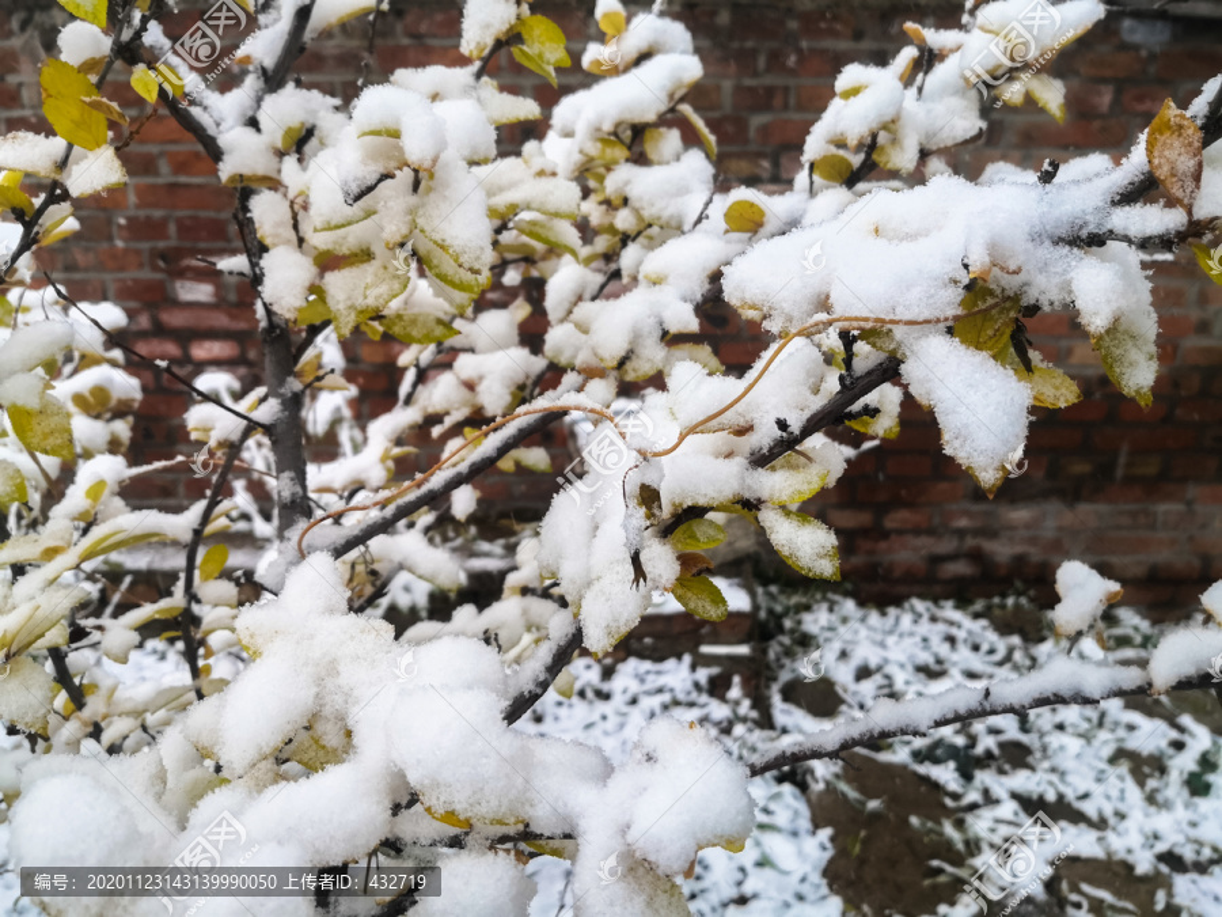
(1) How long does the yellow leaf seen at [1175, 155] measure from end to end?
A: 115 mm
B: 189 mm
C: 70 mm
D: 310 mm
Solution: C
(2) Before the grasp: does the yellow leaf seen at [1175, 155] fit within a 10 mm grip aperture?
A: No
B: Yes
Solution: A
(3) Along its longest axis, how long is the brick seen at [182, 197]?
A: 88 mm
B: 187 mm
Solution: B
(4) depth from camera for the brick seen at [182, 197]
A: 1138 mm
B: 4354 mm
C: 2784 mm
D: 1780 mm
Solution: D
